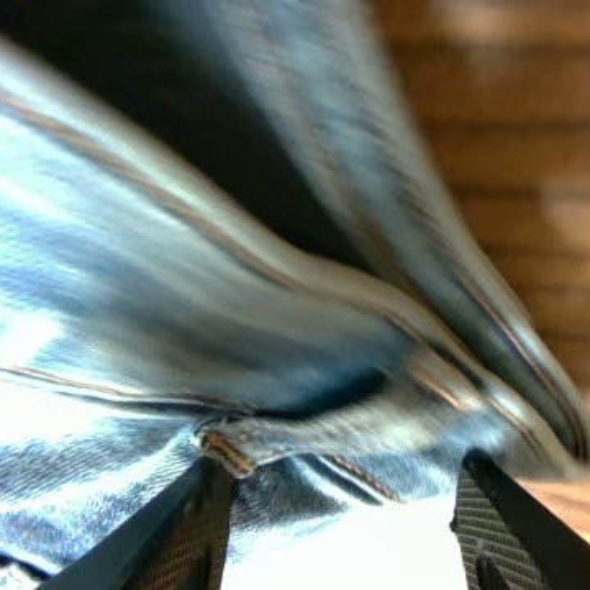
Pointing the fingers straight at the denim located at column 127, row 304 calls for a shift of four centimetres left and three centimetres up.
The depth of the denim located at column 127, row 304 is ten centimetres.
